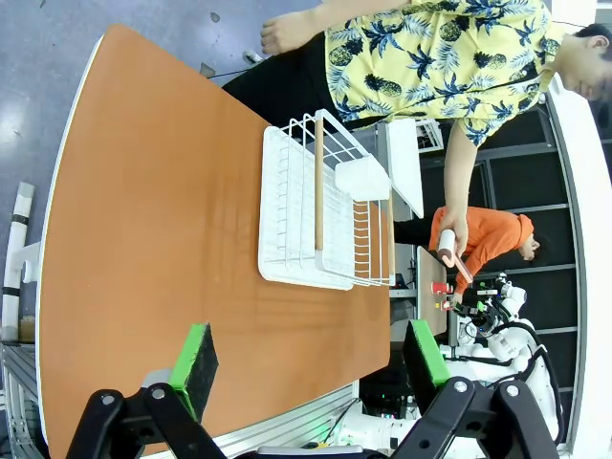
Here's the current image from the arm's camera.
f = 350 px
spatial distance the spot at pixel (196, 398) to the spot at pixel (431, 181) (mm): 4771
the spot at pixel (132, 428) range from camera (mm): 88
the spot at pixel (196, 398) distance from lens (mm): 111
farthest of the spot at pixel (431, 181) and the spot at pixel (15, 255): spot at pixel (431, 181)
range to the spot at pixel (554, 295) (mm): 3357
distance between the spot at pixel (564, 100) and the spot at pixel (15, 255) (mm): 5212
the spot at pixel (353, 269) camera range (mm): 999
